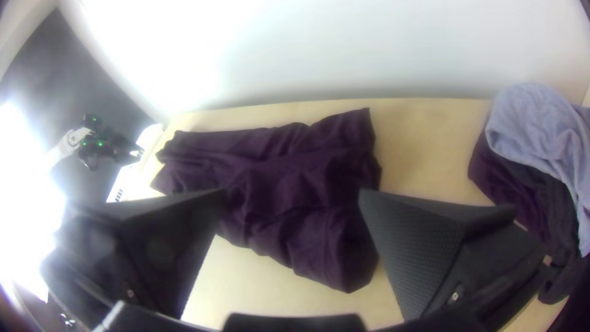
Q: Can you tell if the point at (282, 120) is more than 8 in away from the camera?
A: Yep
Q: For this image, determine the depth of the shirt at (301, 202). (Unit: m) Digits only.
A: 0.262
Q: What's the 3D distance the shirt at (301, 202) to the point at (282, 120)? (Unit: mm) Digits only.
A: 233
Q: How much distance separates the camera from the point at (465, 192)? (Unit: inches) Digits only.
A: 8.4
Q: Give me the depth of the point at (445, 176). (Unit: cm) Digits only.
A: 24.1
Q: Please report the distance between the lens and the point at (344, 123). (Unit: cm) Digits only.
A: 32.7
